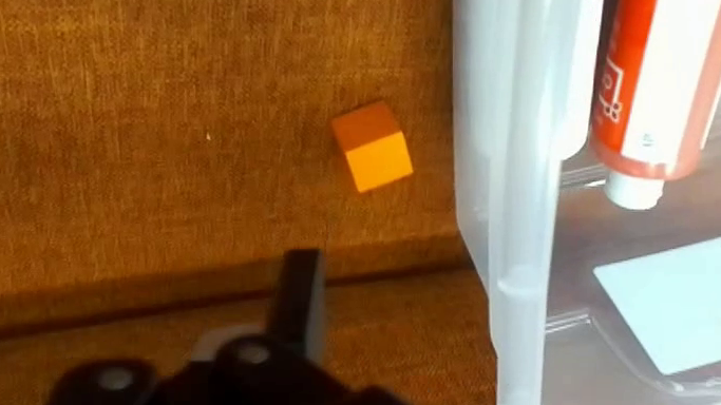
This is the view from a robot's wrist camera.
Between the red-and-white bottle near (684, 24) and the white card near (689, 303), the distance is 14.2 centimetres.
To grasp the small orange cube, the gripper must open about 2.8 centimetres.
